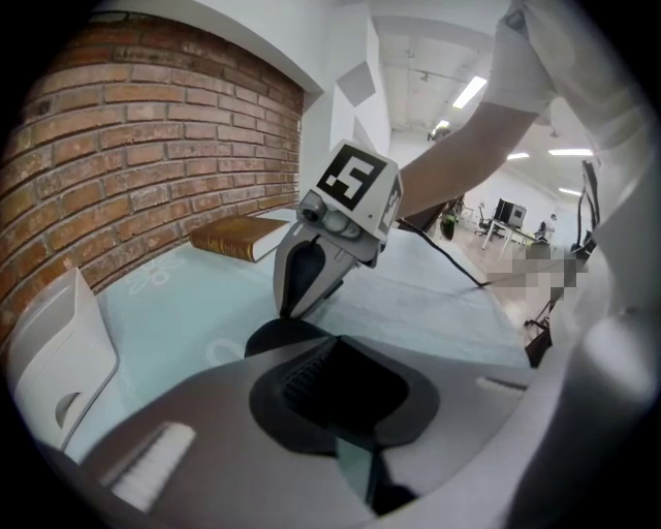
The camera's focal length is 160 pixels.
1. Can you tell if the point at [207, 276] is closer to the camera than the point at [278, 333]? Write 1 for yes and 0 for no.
0
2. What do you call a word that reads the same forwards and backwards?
It is called a palindrome.
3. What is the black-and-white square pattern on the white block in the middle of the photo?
It is a fiducial marker, the kind a camera can track.
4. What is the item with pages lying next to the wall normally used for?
It is normally used for reading.
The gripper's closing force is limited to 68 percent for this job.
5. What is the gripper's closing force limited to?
It is limited to 68 percent.
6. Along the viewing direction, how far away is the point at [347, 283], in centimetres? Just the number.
27.1
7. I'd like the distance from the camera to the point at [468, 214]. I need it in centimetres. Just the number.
390.7
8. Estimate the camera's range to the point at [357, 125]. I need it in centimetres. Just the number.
123.6
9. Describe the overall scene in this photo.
A wide, round camera view shows a table with a pale blue-green covering beside a brick wall, with a book and a white container on it. A person's arm reaches in from the right near a gripper with a black-and-white marker on it. Behind them is a bright room with ceiling lights and office furniture.
